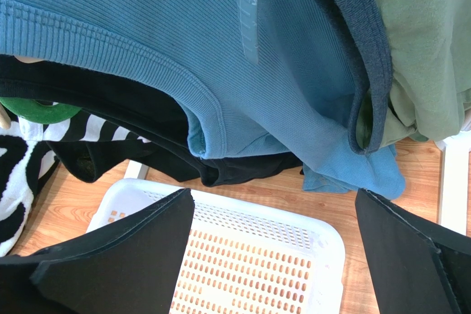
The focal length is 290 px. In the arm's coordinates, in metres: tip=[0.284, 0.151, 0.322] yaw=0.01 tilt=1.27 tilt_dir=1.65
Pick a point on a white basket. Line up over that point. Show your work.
White basket: at (261, 271)
Spot straight below the gripper: (318, 244)
Error right in the picture ≈ -0.094 m
Error up in the picture ≈ -0.027 m
Picture right, in the arm's axes = (cos(yaw), sin(yaw)) = (cos(0.01), sin(0.01)) = (1.000, 0.010)
Picture up, in the arm's axes = (-sin(yaw), cos(yaw)) = (-0.010, 1.000)
Move = error right * picture right + error up * picture up = -0.094 * (1.000, 0.010) + (-0.027) * (-0.010, 1.000) = (-0.094, -0.028) m
New position = tip + move = (0.284, 0.151) + (-0.094, -0.028) = (0.190, 0.123) m
Distance to move = sqrt((-0.094)^2 + (-0.028)^2) = 0.098 m
Already lined up (within 0.02 m)? 0.098 >= 0.02, so no
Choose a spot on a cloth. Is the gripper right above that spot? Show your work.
Cloth: at (261, 108)
Spot straight below the gripper: (318, 244)
Error right in the picture ≈ -0.018 m
Error up in the picture ≈ 0.079 m
Picture right, in the arm's axes = (cos(yaw), sin(yaw)) = (cos(0.01), sin(0.01)) = (1.000, 0.010)
Picture up, in the arm's axes = (-sin(yaw), cos(yaw)) = (-0.010, 1.000)
Move = error right * picture right + error up * picture up = -0.018 * (1.000, 0.010) + 0.079 * (-0.010, 1.000) = (-0.019, 0.079) m
New position = tip + move = (0.284, 0.151) + (-0.019, 0.079) = (0.265, 0.230) m
Distance to move = sqrt((-0.019)^2 + 0.079^2) = 0.081 m
Lined up (within 0.02 m)? 0.081 >= 0.02, so no
